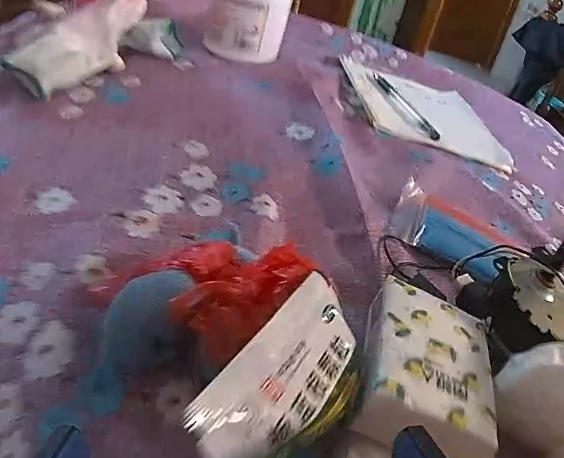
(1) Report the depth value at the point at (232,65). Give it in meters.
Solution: Around 0.449 meters.
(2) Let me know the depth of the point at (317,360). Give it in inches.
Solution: Roughly 5.4 inches.
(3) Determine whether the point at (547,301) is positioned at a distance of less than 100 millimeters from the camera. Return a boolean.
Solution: False
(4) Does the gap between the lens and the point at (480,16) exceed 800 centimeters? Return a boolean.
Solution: False
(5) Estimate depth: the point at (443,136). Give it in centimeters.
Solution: I'd say 43.3 centimeters.
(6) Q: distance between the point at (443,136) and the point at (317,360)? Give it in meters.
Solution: That's roughly 0.363 meters.
